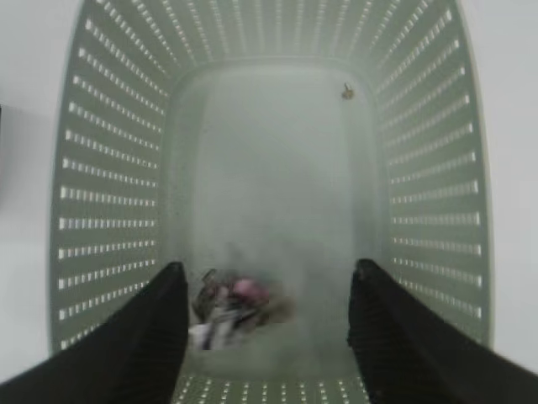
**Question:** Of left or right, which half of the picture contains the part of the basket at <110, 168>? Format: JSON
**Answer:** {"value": "left"}

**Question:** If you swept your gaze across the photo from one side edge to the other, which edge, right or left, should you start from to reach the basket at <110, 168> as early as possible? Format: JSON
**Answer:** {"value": "left"}

